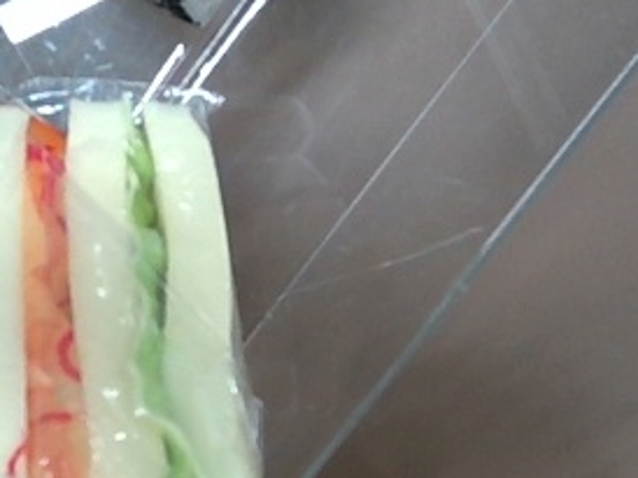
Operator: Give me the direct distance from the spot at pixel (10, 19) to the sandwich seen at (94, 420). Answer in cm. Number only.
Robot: 22.5
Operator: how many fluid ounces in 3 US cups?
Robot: 3 US cups is 24 US fluid ounces.
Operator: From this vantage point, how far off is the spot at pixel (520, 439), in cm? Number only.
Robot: 36.2
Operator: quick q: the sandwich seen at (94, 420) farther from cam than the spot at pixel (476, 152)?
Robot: no
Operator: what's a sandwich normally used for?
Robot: It's eaten as a snack or light meal.
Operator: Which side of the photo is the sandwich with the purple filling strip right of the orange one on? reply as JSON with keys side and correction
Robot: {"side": "left", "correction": "the filling strip right of the orange one is green, not purple"}
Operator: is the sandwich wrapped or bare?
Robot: It's wrapped in clear plastic.
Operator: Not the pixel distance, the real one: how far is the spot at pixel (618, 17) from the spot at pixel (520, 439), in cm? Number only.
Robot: 16.1
